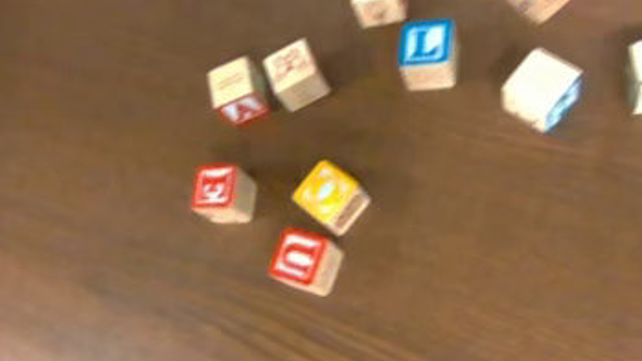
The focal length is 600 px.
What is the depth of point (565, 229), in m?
0.34
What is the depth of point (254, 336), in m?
0.38
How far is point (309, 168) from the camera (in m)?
0.41
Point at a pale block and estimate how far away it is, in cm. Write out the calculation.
Pixel: (545, 83)
Edges: (524, 119), (561, 59)
Size in the image = √((561 - 524)² + (119 - 59)²) = 70 px
Actual size ≈ 3.8 cm
Depth = focal length · actual size / size in the image = 600 · 3.8 / 70 = 32.6 cm
